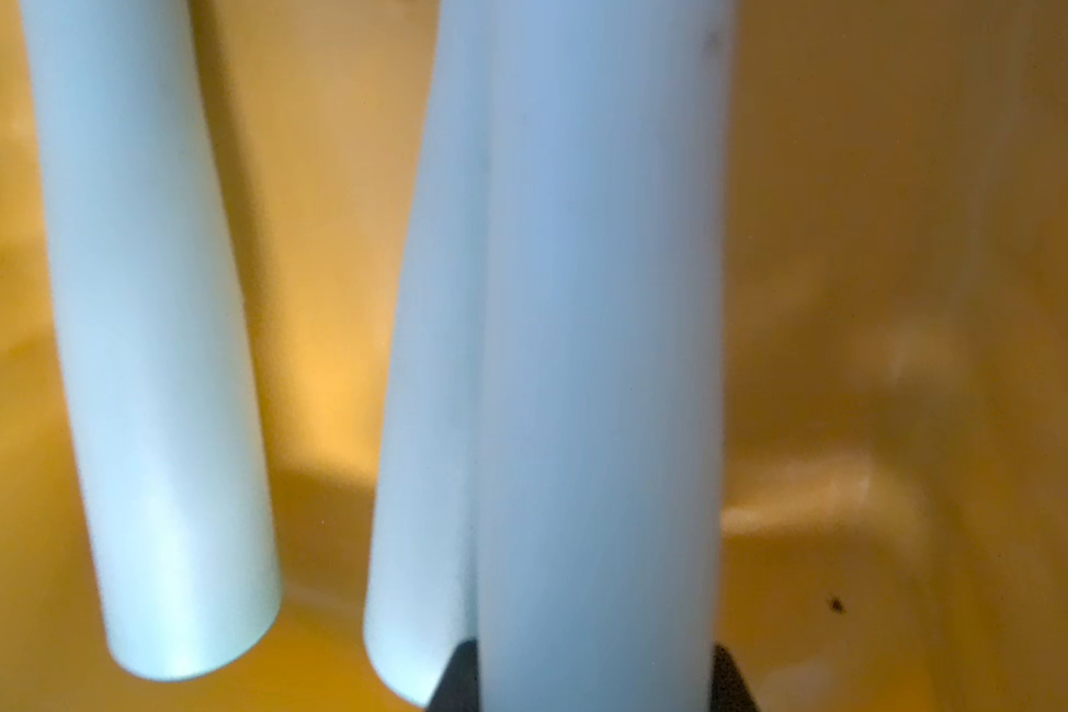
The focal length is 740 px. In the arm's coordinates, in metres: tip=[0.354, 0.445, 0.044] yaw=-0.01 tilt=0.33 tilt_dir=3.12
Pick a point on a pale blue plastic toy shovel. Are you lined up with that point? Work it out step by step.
Pale blue plastic toy shovel: pixel (156, 362)
Where the gripper would land: (564, 705)
Gap right in the picture ≈ -0.055 m
Gap up in the picture ≈ 0.036 m
Picture right, in the arm's axes = (cos(yaw), sin(yaw)) = (cos(-0.01), sin(-0.01)) = (1.000, -0.010)
Picture up, in the arm's axes = (-sin(yaw), cos(yaw)) = (0.010, 1.000)
Move = gap right × picture right + gap up × picture up = -0.055 × (1.000, -0.010) + 0.036 × (0.010, 1.000) = (-0.055, 0.037) m
Goal = tip + move = (0.354, 0.445) + (-0.055, 0.037) = (0.299, 0.482) m
Length of the move = √((-0.055)² + 0.037²) = 0.066 m
Lined up (within 0.02 m)? 0.066 ≥ 0.02, so no
